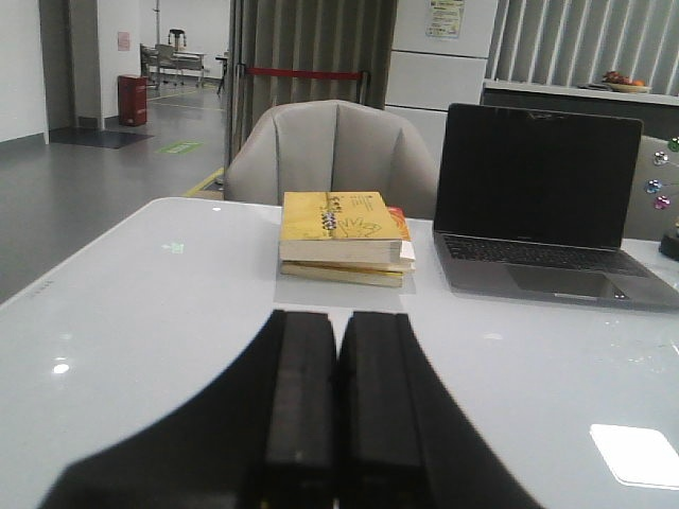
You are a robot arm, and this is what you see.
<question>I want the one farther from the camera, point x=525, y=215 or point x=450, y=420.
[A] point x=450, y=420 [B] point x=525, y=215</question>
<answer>B</answer>
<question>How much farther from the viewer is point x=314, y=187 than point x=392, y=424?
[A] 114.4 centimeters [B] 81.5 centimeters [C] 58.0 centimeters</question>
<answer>A</answer>
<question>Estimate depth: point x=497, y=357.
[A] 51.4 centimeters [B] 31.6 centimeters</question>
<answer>A</answer>
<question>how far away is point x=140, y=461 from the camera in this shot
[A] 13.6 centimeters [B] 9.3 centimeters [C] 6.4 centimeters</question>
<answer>C</answer>
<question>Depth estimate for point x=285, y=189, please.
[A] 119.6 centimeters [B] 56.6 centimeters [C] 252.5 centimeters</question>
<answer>A</answer>
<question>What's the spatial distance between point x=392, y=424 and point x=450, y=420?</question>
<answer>1.0 centimeters</answer>
